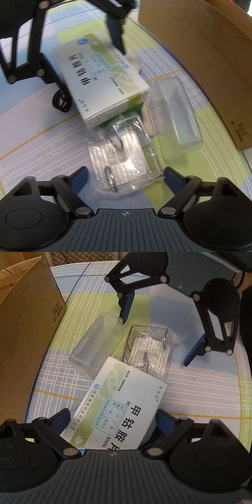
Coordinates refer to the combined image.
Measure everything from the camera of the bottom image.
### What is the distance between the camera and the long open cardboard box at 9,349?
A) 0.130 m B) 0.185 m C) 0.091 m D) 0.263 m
A

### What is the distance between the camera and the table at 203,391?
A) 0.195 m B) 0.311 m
A

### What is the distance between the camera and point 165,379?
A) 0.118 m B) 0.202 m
B

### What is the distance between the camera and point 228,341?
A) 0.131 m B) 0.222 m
A

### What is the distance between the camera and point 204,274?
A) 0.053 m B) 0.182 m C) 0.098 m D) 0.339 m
C

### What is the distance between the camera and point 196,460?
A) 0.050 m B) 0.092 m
A

